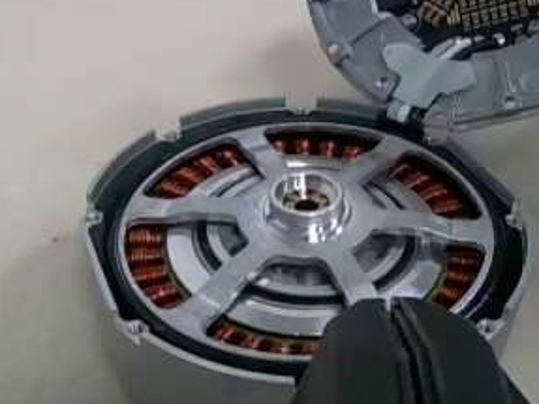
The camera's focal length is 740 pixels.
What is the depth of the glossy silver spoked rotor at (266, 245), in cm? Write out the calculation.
True span ≈ 7.5 cm
Edges: (134, 286), (468, 183)
Span in the image = √((468 - 134)² + (286 - 183)²) = 350 px
Distance = focal length × true span / span in the image = 740 × 7.5 / 350 = 15.9 cm
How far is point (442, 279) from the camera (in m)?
0.149
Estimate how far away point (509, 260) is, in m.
0.150
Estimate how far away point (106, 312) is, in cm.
14.0
